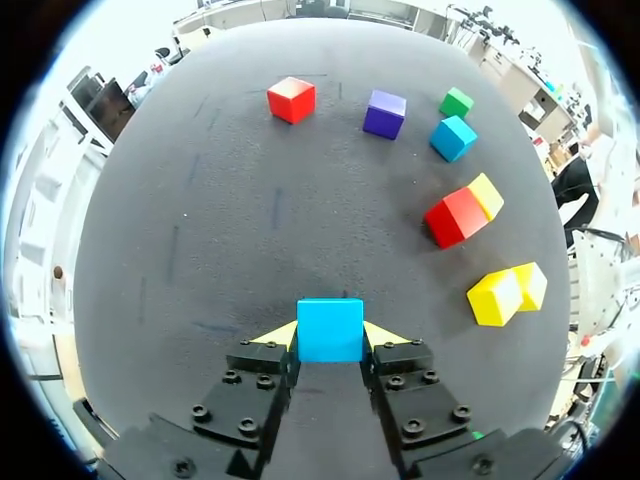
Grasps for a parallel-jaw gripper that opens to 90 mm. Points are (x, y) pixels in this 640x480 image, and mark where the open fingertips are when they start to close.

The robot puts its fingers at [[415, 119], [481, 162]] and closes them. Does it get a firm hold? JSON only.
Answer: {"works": true}

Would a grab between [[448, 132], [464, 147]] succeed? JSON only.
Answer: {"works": false, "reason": "too_narrow"}

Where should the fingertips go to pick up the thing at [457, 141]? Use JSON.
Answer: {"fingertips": [[425, 119], [474, 171]]}

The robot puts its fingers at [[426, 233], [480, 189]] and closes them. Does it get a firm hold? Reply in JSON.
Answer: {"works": true}

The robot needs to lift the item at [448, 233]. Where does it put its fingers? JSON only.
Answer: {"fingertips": [[443, 186], [479, 243]]}

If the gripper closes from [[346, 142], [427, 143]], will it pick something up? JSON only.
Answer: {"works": false, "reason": "slips"}

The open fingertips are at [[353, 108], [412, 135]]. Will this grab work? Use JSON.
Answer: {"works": true}

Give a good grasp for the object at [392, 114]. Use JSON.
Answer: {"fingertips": [[354, 112], [409, 130]]}

